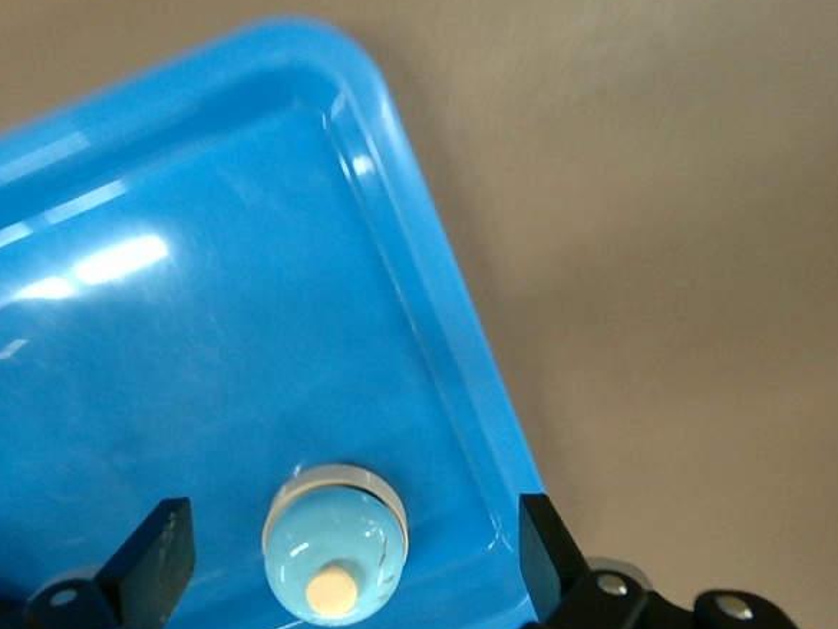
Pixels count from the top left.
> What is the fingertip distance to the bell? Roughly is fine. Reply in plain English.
The separation between the fingertips and the bell measures 7 centimeters.
